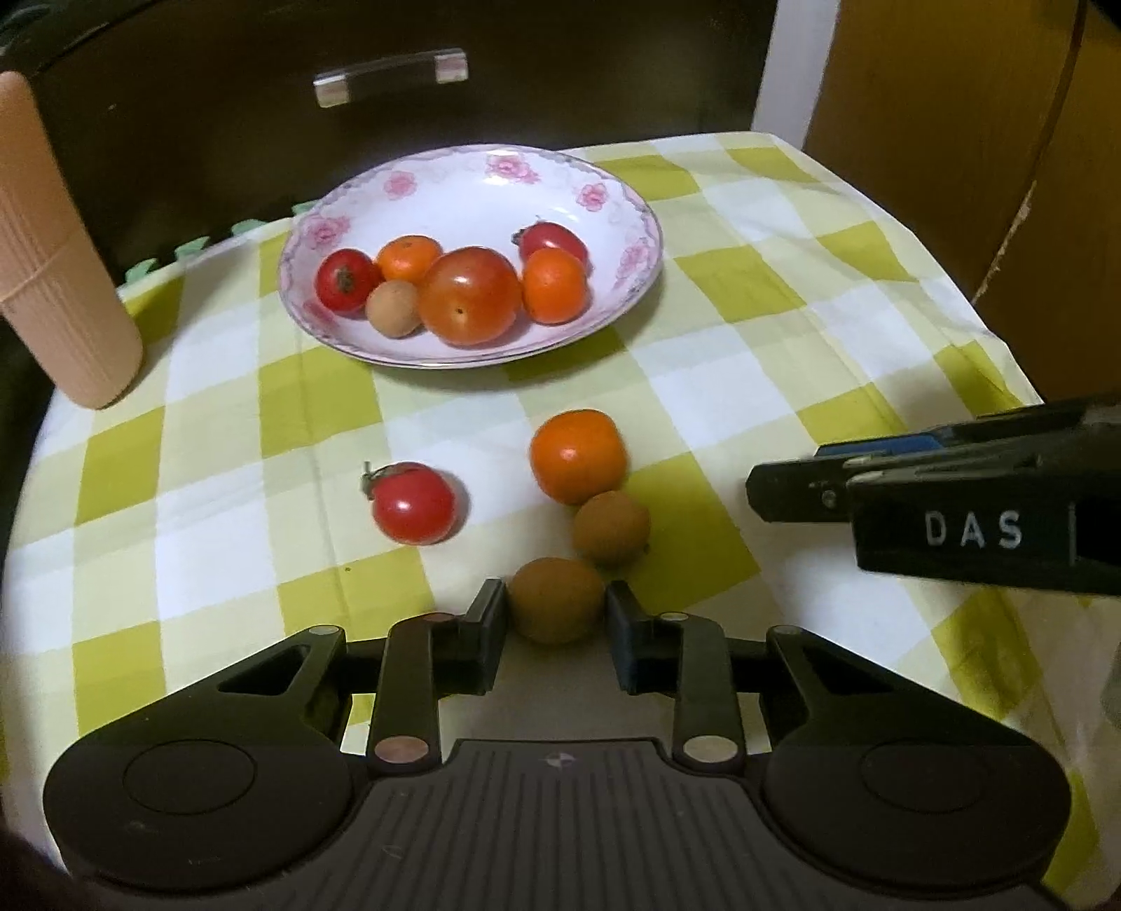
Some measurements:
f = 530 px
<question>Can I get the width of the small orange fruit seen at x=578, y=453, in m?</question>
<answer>0.032 m</answer>
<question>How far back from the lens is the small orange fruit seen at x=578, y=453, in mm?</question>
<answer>176 mm</answer>
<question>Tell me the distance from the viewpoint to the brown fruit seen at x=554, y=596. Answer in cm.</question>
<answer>14.5 cm</answer>
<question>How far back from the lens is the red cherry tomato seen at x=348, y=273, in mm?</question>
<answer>200 mm</answer>
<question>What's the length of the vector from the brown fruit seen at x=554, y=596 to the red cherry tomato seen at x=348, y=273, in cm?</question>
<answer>15.9 cm</answer>
